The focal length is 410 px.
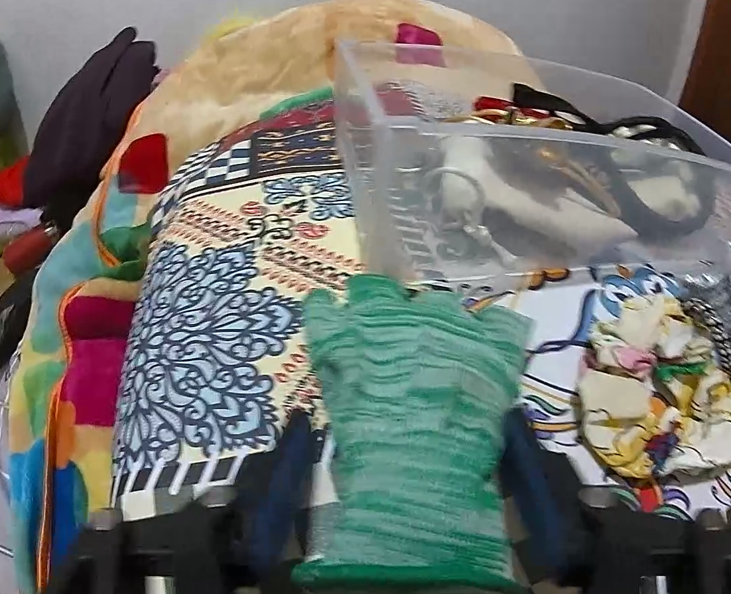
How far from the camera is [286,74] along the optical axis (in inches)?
21.59

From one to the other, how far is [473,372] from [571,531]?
0.057 m

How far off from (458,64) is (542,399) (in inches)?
8.75

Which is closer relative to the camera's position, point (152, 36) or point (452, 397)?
point (452, 397)

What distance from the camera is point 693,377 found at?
0.120 meters

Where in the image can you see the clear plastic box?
[540,178]

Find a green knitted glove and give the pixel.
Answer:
(418, 397)

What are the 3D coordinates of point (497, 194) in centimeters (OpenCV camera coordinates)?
(4.9, -3.9, 14.3)

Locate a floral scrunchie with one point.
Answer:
[666, 397]

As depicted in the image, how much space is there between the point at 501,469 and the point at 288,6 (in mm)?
1486

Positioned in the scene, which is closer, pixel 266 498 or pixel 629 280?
pixel 266 498

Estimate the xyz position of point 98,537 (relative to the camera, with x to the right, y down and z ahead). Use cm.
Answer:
(-5.3, 4.5, 5.6)

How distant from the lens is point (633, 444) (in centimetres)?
10.8

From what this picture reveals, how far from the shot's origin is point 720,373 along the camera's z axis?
11.7 cm

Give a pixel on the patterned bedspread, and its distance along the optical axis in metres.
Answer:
(209, 338), 0.155 metres

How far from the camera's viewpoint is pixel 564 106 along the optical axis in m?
0.194

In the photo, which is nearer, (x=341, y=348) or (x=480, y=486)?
(x=480, y=486)

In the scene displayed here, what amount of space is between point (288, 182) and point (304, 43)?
0.453 meters

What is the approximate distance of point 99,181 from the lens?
1.767 ft

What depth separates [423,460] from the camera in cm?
9.1

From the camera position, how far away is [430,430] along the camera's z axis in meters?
0.098
